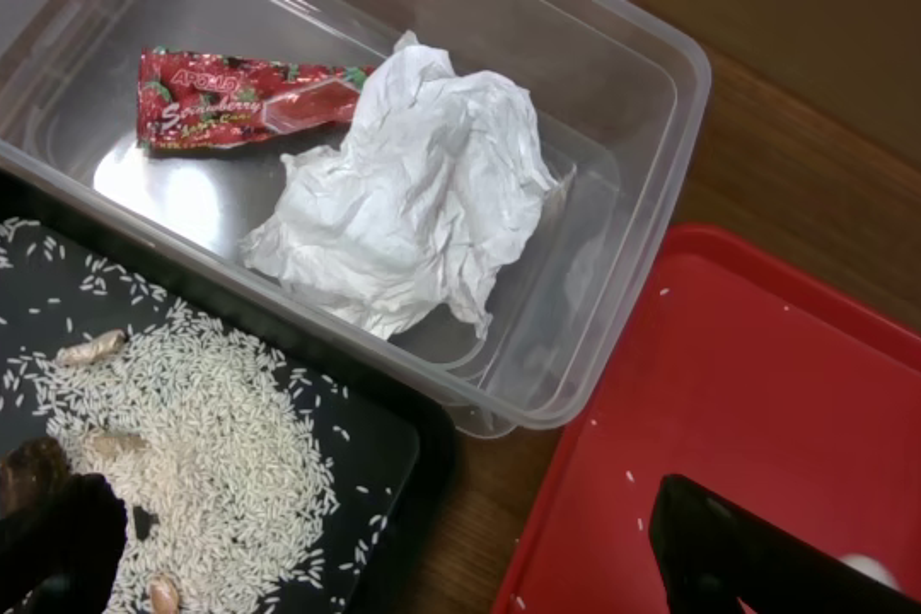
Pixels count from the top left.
Q: From the tissue, is the red tray at column 764, row 398 down or up in the frame?
A: down
Q: which direction does the red wrapper need to be dragged to reach the tissue, right or left?
A: right
Q: right or left: where does the black tray at column 396, row 459 have to go to get to the red wrapper?
A: left
Q: In the image, should the black tray at column 396, row 459 move up or down to reach the tissue?
A: up
